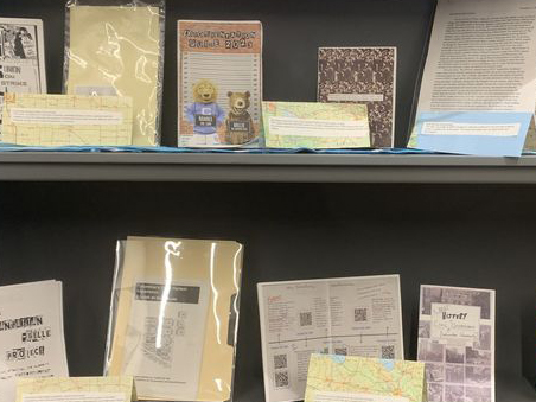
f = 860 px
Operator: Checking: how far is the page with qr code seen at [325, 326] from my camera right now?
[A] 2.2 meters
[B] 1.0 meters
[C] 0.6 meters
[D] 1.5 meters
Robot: D
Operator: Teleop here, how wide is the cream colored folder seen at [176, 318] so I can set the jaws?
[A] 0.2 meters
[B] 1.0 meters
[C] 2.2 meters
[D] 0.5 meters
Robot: A
